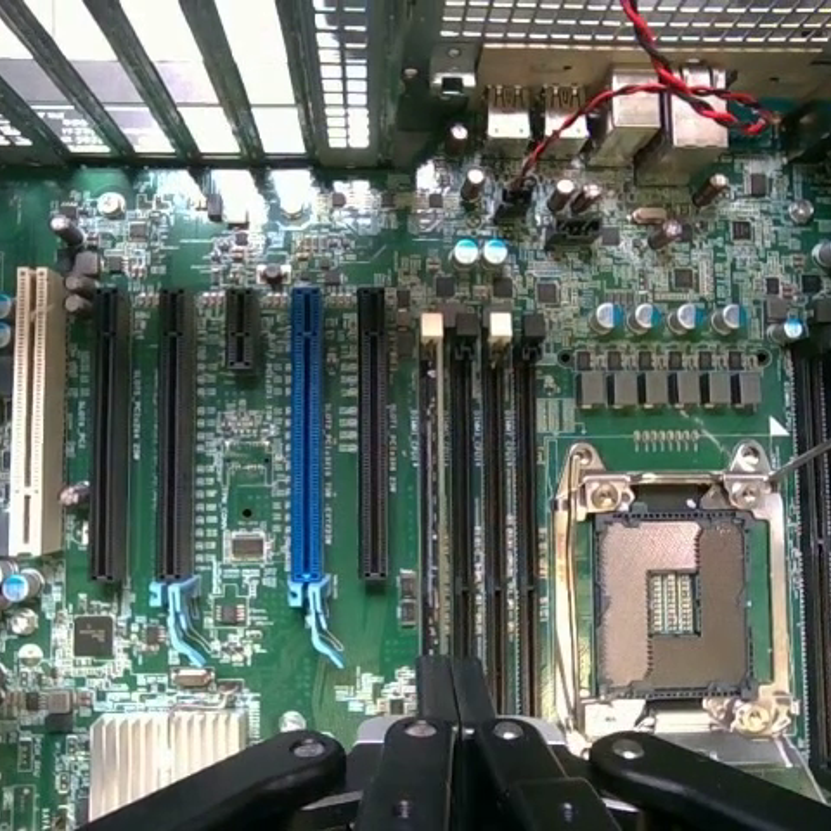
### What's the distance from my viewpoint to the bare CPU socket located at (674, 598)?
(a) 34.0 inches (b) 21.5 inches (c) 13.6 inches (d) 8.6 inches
(d) 8.6 inches

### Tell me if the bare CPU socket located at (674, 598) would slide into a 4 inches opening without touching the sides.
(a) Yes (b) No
(a) Yes

